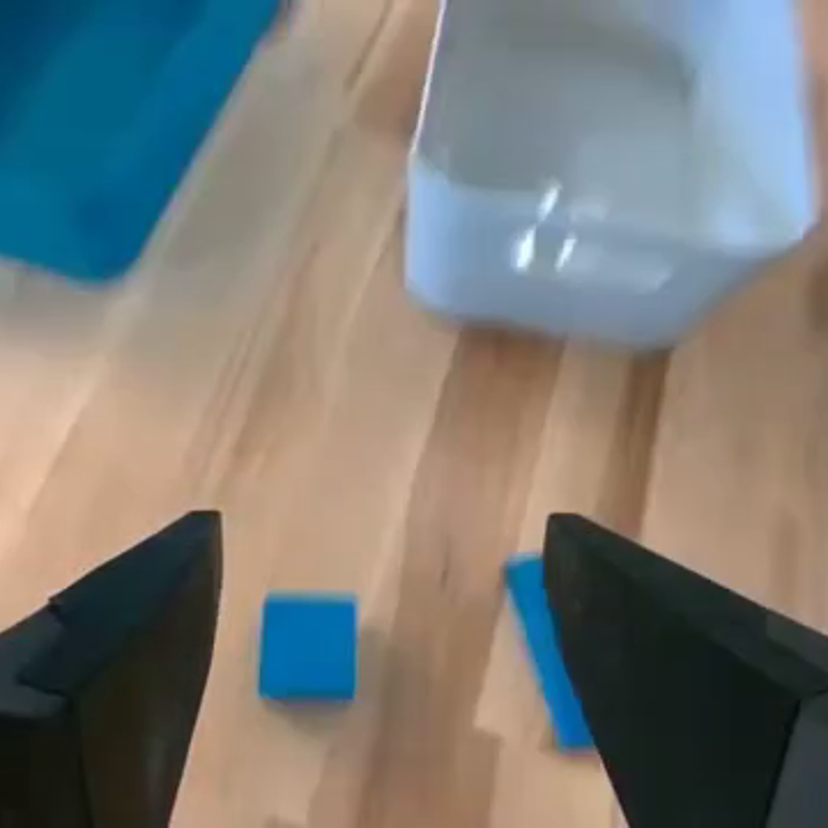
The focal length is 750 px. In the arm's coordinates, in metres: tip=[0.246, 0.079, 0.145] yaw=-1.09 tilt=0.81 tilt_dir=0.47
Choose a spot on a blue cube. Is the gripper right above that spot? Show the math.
Blue cube: at (307, 649)
Going straight down, the gripper lands at: (360, 679)
Error right in the image ≈ -0.017 m
Error up in the image ≈ 0.010 m
Image right, in the arm's axes = (cos(yaw), sin(yaw)) = (cos(-1.09), sin(-1.09)) = (0.462, -0.887)
Image up, in the arm's axes = (-sin(yaw), cos(yaw)) = (0.887, 0.462)
Move = error right · image right + error up · image up = -0.017 · (0.462, -0.887) + 0.010 · (0.887, 0.462) = (0.001, 0.020) m
Goal = tip + move = (0.246, 0.079) + (0.001, 0.020) = (0.247, 0.099) m
Distance to move = √(0.001² + 0.020²) = 0.02002 m
Lined up (within 0.02 m)? 0.02002 ≥ 0.02, so no
